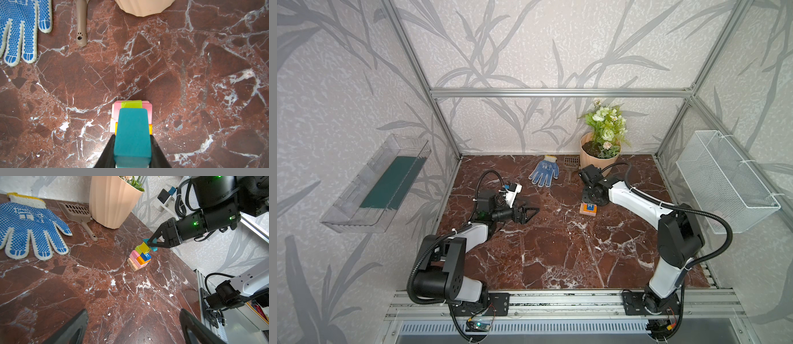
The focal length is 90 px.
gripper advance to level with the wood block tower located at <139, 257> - 24.5 cm
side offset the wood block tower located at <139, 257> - right 2.5 cm
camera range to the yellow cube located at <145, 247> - 32.6 cm
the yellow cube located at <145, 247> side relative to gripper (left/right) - right
